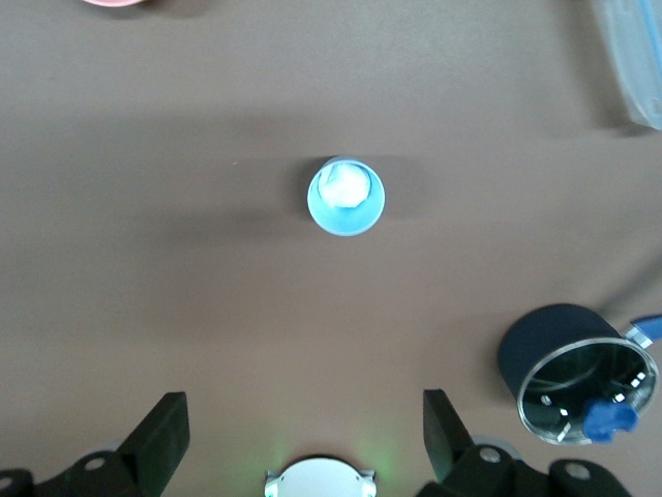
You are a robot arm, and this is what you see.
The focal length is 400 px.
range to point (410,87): 0.43 m
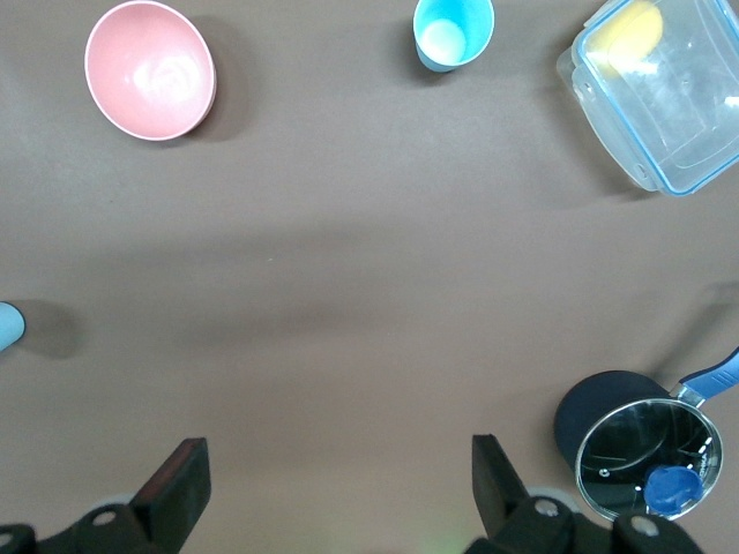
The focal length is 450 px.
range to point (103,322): 0.58 m
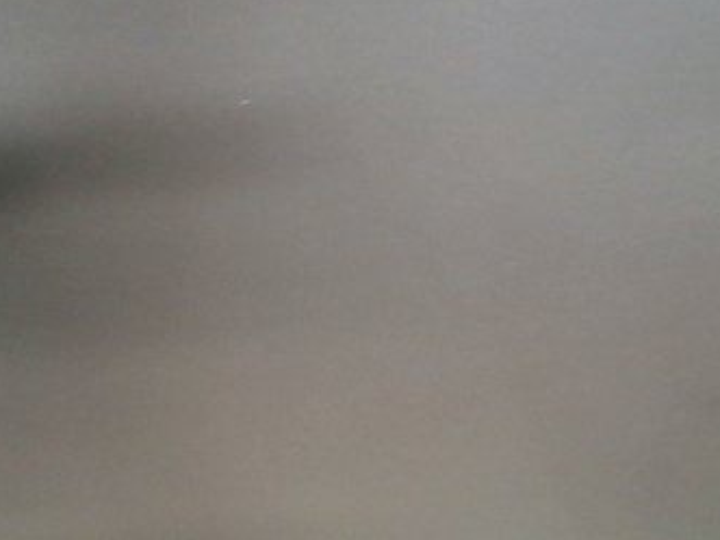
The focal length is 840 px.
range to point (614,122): 0.44 m
